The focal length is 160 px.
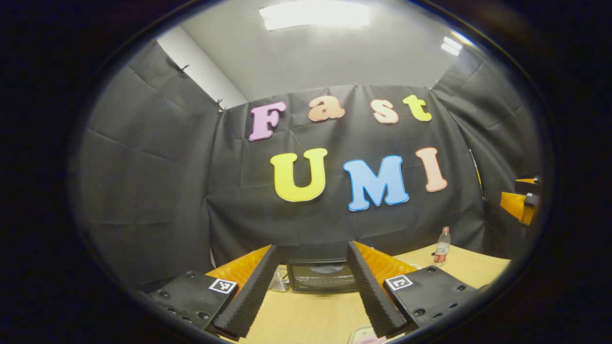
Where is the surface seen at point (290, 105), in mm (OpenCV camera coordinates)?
(-127, -606, 1138)

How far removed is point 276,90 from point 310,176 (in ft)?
7.16

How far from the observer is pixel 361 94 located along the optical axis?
1058mm

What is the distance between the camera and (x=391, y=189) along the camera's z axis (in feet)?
2.57

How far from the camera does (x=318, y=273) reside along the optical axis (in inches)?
17.83

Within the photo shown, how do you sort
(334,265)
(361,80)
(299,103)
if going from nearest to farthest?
(334,265) → (299,103) → (361,80)

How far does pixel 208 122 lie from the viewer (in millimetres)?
1105

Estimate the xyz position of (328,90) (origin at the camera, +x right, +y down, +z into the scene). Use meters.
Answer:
(0.186, -0.773, 1.130)

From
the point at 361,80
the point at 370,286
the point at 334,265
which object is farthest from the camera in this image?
the point at 361,80

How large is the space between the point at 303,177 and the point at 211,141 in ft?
2.82

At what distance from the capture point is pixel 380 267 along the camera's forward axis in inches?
3.20

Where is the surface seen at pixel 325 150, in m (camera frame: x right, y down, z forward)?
(0.118, -0.147, 0.923)

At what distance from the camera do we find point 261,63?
1.78 meters

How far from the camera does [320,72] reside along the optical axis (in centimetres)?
191.0

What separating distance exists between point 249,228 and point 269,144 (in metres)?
0.63

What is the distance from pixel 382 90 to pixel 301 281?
5.141 feet

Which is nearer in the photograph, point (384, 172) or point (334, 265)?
point (334, 265)

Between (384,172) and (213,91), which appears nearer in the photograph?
(384,172)

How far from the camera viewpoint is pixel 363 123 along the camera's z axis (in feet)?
3.15

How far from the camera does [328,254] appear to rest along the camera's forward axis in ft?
2.40

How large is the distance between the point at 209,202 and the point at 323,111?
1093mm

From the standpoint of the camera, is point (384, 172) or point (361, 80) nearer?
point (384, 172)

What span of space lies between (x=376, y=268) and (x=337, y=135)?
95.6 cm
